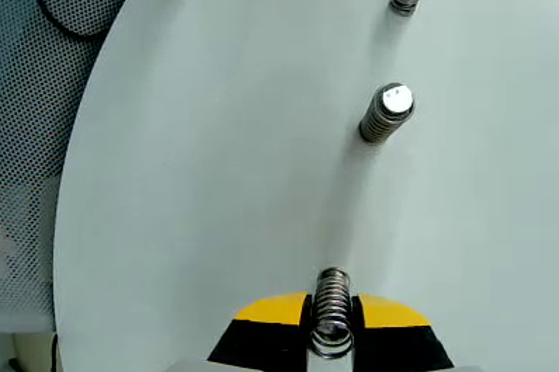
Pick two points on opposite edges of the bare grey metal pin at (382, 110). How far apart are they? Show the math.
True size ≈ 1.3 cm
Endpoints: (373, 100), (397, 125)
Apparent size = √((397 − 373)² + (125 − 100)²) = 35 px
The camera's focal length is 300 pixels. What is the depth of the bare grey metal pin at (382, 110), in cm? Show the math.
Distance = focal length × true size ÷ apparent size = 300 × 1.3 ÷ 35 = 11.1 cm
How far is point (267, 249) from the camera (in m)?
0.153
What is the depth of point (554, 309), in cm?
14.3
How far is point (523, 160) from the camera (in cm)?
15.7
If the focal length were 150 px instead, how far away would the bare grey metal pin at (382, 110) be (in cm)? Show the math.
Distance = focal length × true size ÷ apparent size = 150 × 1.3 ÷ 35 = 5.6 cm
